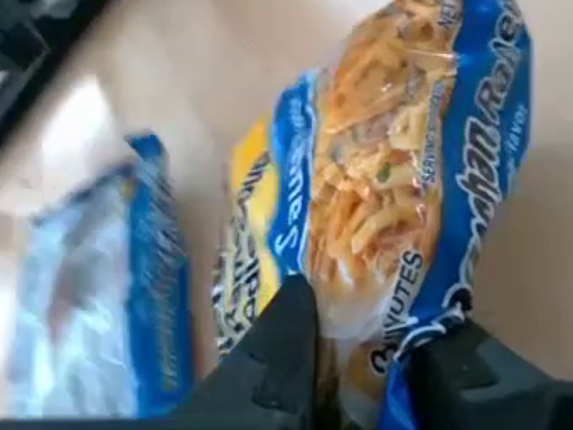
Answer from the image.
the surface at column 241, row 373 distance to camera ... 0.066 m.
the surface at column 235, row 184/the surface at column 420, row 230 closer to camera ... The surface at column 420, row 230.
line length the surface at column 235, row 184 to the surface at column 241, row 373 ... 0.069 m.
nearer the camera, the surface at column 391, row 198 or the surface at column 524, row 306 ... The surface at column 391, row 198.
depth to the surface at column 471, row 149 ... 0.085 m.
distance camera to the surface at column 476, row 208 ... 0.081 m.
